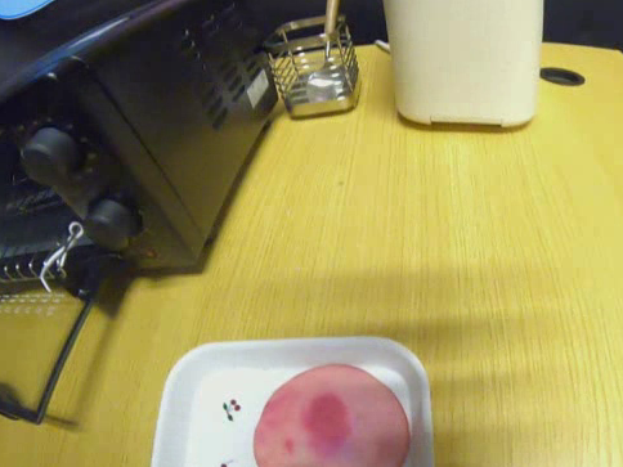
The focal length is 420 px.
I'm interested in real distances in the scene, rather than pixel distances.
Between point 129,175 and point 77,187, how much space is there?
0.119ft

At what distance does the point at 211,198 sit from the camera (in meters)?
0.314

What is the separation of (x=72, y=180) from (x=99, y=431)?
0.189 metres

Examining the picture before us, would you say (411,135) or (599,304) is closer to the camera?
(599,304)

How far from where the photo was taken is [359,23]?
622mm

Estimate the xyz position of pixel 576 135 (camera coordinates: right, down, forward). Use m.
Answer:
(0.221, -0.111, 0.310)

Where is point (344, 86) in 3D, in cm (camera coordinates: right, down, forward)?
(2.6, -17.5, 41.2)

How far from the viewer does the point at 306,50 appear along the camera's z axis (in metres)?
0.414

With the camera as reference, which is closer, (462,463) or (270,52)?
(462,463)

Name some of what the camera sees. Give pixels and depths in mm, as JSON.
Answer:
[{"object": "pink food disc", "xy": [332, 436], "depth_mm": 190}, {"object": "black oven", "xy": [104, 144], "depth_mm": 212}, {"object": "white plate", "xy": [207, 440], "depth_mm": 211}]

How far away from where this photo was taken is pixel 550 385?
17.4cm

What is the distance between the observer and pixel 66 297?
1.119ft

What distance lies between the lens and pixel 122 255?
0.286 metres

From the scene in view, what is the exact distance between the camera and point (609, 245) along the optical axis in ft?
0.728

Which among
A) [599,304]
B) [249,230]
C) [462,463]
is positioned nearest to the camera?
[462,463]

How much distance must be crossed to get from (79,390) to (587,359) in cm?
34.7

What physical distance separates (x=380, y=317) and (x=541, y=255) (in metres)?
0.110

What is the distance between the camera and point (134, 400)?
0.811 feet
